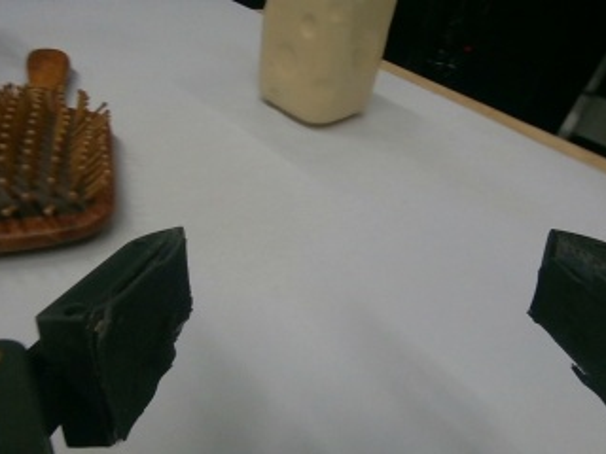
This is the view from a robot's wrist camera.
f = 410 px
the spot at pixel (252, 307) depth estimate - 19.3 cm.
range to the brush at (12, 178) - 20.1 cm.
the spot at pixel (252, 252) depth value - 22.1 cm.
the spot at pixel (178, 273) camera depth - 9.0 cm.
